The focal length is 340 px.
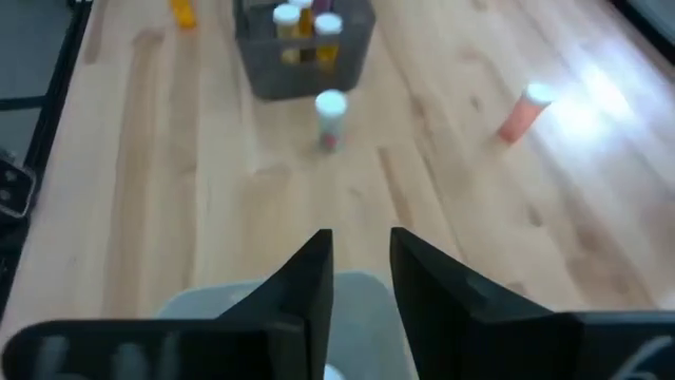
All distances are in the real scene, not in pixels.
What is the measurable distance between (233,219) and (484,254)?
22.0 centimetres

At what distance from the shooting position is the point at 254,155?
1.107 feet

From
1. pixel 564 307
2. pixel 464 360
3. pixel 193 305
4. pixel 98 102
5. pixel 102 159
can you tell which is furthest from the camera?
pixel 98 102

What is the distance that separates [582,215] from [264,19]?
1.408 feet

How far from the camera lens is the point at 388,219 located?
0.307 m

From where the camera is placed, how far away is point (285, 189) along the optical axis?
1.046 feet

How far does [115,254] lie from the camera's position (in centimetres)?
28.0

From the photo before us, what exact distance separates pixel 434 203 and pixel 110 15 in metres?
0.470

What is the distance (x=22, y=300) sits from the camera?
0.849ft

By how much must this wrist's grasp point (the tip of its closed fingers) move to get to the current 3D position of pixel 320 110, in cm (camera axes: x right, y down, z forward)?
(-2.5, -8.4, 18.4)

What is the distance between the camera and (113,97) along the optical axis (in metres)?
0.369

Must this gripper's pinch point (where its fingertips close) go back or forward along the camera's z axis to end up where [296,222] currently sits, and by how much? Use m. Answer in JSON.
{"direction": "forward", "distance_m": 0.193}

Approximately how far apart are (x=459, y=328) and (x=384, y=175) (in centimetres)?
27.2

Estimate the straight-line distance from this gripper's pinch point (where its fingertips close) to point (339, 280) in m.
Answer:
0.098

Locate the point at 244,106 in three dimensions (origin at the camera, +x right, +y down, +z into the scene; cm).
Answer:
(-10.0, -8.8, 37.0)

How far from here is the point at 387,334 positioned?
206 mm

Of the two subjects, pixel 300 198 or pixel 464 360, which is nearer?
pixel 464 360

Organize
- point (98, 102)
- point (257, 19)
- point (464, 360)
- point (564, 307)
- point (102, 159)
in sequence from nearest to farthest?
1. point (464, 360)
2. point (564, 307)
3. point (102, 159)
4. point (98, 102)
5. point (257, 19)

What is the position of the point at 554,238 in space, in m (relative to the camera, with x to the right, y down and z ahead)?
(0.195, 0.045, 0.304)

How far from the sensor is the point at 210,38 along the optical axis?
426 mm

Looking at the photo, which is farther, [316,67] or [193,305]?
[316,67]

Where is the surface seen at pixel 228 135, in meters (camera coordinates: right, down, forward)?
(-0.110, -0.053, 0.349)

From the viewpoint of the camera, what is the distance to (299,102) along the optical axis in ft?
1.233

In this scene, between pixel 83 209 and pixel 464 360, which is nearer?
pixel 464 360

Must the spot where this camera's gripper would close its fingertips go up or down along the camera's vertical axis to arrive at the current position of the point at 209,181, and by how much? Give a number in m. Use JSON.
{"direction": "up", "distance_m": 0.025}

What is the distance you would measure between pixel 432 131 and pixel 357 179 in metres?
0.103

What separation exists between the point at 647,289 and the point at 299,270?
345 millimetres
